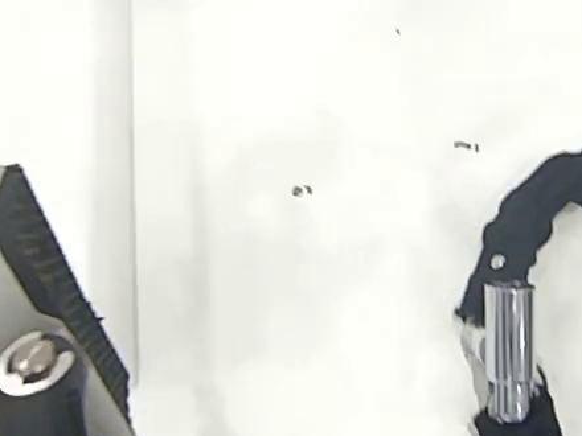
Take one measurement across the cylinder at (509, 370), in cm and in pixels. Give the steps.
Real span ≈ 4.9 cm
Edge pixels: (509, 283), (509, 422)
Apparent span = 422 − 283 = 139 px
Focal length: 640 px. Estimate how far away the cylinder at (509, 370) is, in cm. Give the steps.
Depth = focal length × real span / apparent span = 640 × 4.9 / 139 = 22.6 cm
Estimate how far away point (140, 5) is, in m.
0.35
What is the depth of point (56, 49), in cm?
29.2
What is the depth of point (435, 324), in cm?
26.4
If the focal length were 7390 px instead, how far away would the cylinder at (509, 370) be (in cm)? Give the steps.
Depth = focal length × real span / apparent span = 7390 × 4.9 / 139 = 260.5 cm
